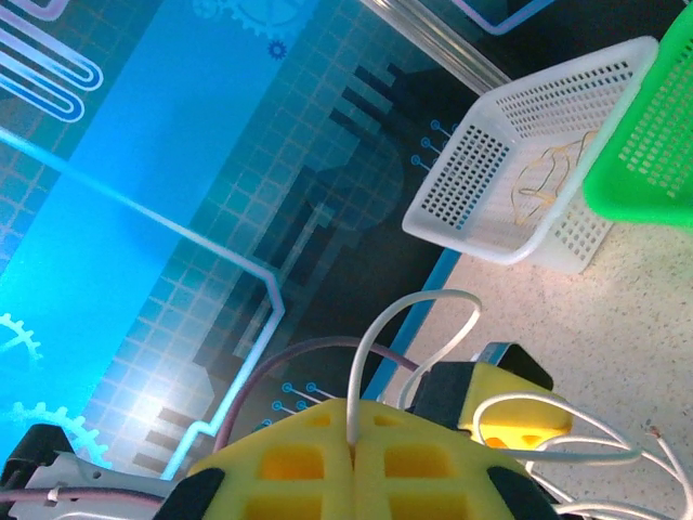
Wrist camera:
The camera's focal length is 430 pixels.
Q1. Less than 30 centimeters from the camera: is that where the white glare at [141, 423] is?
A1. nope

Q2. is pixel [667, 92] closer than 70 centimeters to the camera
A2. yep

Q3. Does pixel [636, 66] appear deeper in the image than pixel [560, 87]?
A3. nope

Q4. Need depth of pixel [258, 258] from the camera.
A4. 70.7 centimeters

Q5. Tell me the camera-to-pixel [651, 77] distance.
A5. 38.7 centimeters

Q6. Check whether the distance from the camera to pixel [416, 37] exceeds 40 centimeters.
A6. yep

